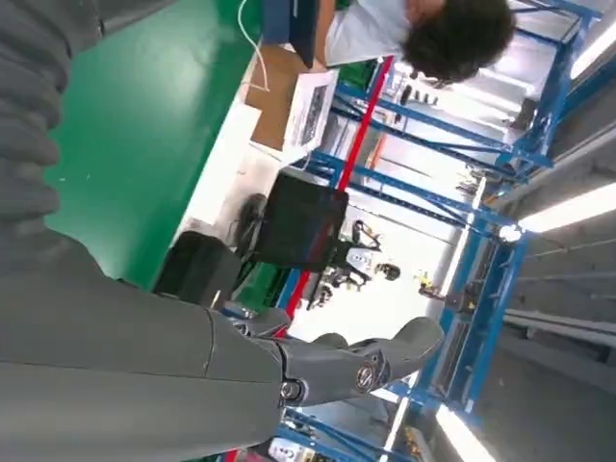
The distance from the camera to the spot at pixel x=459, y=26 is 82 cm.
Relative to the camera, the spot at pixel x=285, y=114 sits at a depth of 91 cm.
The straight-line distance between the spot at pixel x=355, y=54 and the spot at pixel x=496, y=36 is 42 cm.
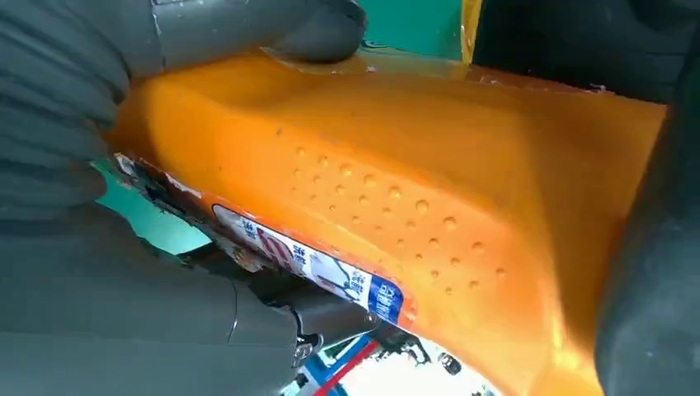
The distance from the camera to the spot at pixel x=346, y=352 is 221 cm.
